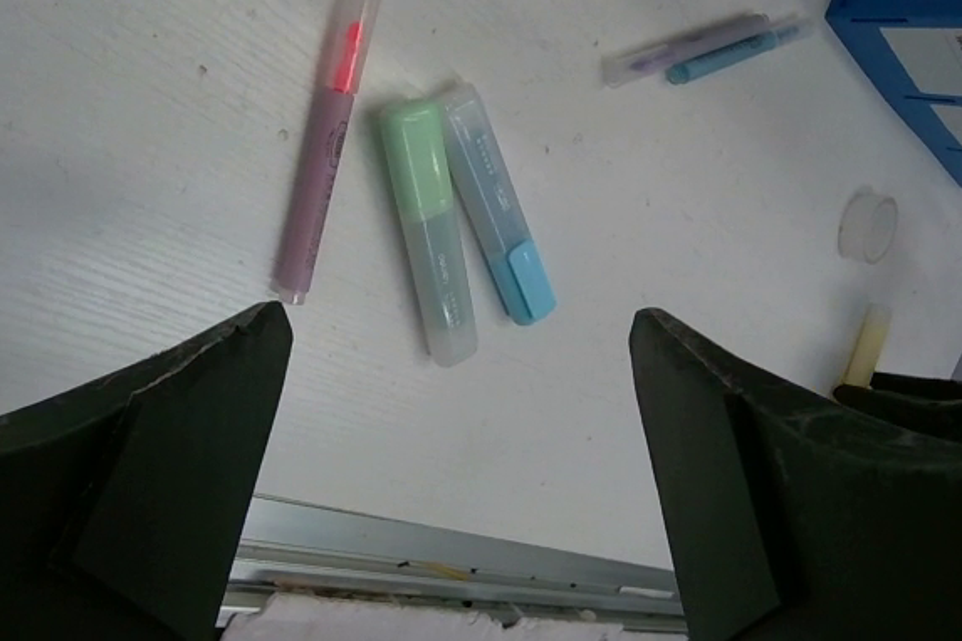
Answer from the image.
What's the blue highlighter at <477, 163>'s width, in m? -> 0.022 m
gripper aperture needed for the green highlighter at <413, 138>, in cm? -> 2.2 cm
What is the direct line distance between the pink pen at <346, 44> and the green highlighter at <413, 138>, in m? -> 0.041 m
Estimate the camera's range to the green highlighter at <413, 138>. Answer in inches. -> 9.9 in
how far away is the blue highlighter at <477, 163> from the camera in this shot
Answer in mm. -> 275 mm
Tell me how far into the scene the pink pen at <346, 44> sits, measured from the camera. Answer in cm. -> 23.8 cm
